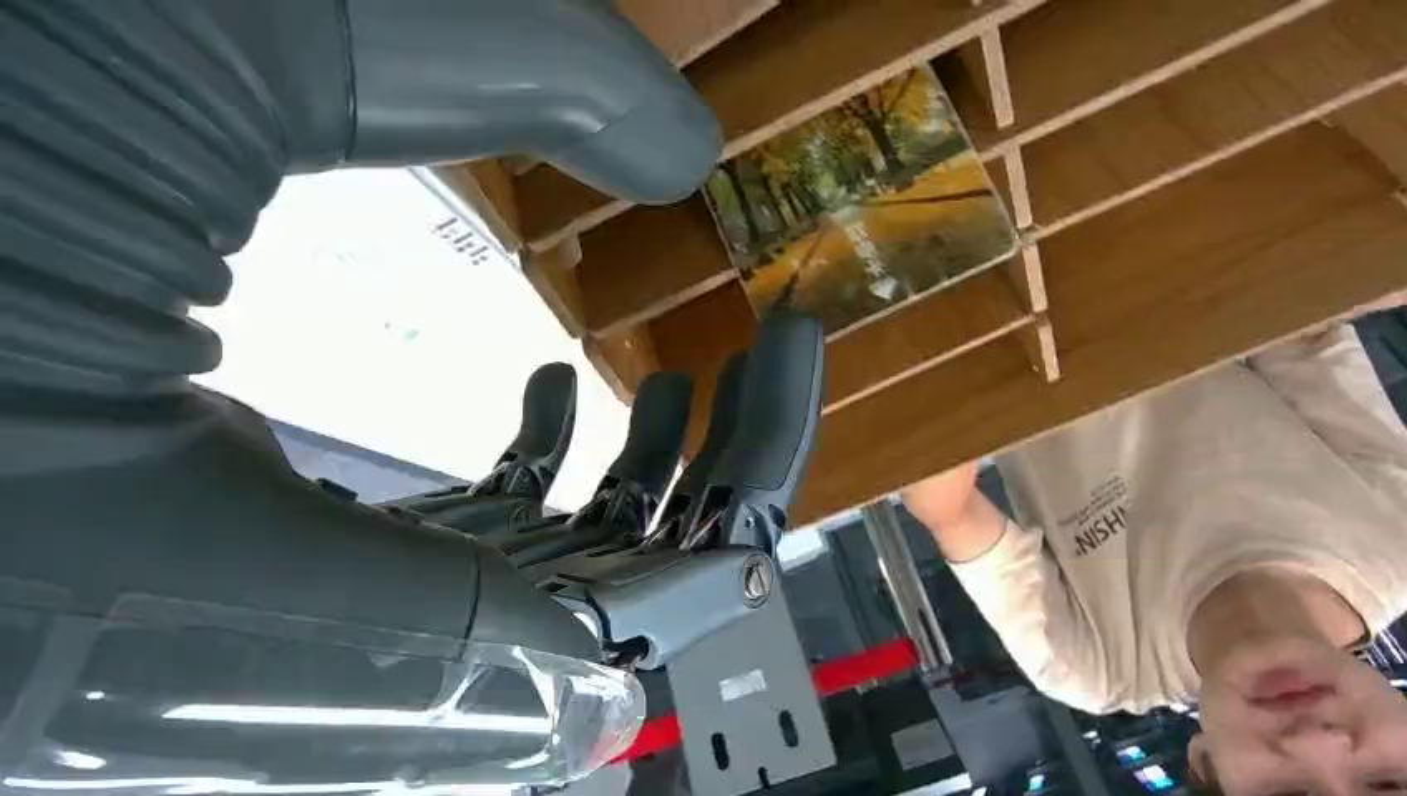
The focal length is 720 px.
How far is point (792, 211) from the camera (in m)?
0.159
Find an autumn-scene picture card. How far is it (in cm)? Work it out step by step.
Location: (865, 199)
Opposite edges: (737, 272), (976, 154)
Size in the image = √((976 − 737)² + (272 − 154)²) = 267 px
Physical size ≈ 5.6 cm
Depth = focal length × physical size ÷ size in the image = 720 × 5.6 ÷ 267 = 15.1 cm
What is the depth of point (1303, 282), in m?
0.188
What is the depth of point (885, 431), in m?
0.214
